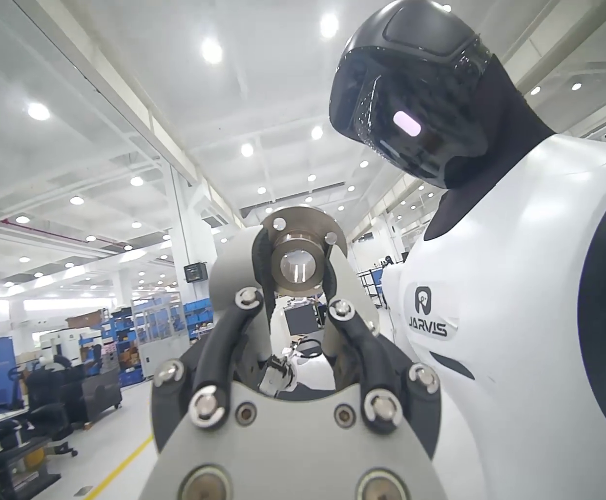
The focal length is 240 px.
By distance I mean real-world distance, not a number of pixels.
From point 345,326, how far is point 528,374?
7.57 inches

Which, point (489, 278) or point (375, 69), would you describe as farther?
point (375, 69)

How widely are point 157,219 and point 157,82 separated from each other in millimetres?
3773

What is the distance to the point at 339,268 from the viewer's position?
0.112m

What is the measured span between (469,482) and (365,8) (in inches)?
185.09

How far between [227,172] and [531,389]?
5.802 meters

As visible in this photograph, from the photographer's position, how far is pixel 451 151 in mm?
274

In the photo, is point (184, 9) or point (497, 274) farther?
point (184, 9)

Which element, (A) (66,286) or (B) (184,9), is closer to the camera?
(B) (184,9)

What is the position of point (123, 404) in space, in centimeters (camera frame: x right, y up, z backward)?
(-302.6, -260.6, -361.0)

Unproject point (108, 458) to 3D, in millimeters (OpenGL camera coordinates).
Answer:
(-1980, -2127, -2078)

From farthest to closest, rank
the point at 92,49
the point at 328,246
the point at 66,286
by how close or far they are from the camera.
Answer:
the point at 66,286 → the point at 92,49 → the point at 328,246

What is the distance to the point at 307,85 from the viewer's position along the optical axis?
3737 millimetres

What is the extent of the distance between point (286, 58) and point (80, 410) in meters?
5.728

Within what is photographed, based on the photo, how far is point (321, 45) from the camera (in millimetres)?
3175

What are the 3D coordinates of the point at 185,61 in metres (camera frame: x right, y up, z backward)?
(-1.547, 2.487, -2.897)

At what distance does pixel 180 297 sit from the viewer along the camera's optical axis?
5698mm

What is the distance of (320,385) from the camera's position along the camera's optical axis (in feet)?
1.991

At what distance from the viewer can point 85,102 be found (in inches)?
109.81

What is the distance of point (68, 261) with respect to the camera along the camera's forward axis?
5.853m

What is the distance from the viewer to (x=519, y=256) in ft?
0.599

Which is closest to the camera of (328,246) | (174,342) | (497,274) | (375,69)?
(328,246)

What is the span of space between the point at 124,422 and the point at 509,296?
173.91 inches
